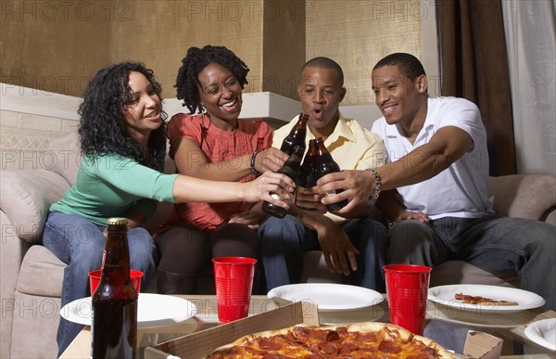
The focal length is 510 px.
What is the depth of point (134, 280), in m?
0.842
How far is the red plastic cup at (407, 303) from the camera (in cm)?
88.4
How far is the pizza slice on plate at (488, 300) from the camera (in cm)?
106.5
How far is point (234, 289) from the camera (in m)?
0.942
